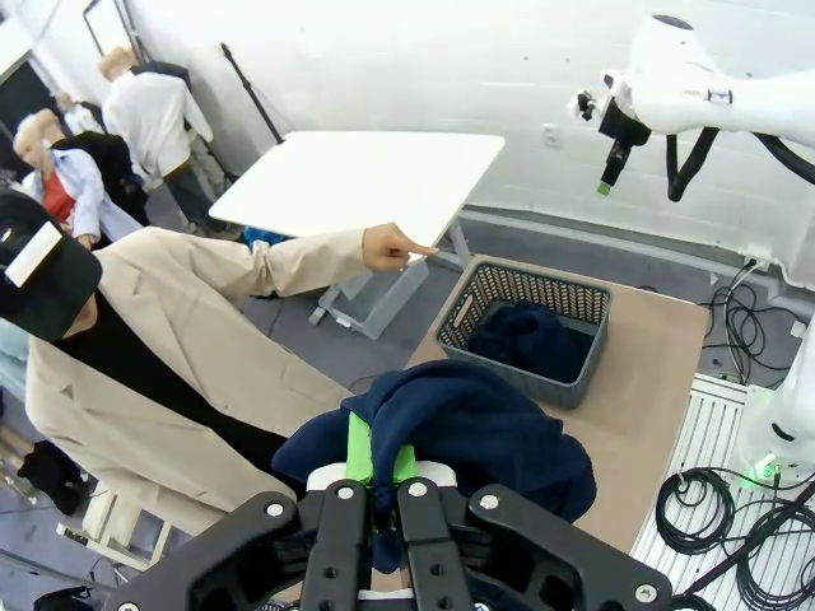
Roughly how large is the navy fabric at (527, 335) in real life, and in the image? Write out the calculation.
Physical size ~ 20.2 cm
Edges: (484, 322), (580, 352)
Size in pixels = sqrt((580 - 484)**2 + (352 - 322)**2) = 101 px
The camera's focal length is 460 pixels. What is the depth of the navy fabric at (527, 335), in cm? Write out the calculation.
Depth = focal length * physical size / size in pixels = 460 * 20.2 / 101 = 92.0 cm
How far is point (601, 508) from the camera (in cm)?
70.8
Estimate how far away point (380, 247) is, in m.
0.895
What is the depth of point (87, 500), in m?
2.378
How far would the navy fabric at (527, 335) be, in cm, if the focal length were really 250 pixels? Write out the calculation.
Depth = focal length * physical size / size in pixels = 250 * 20.2 / 101 = 50.0 cm
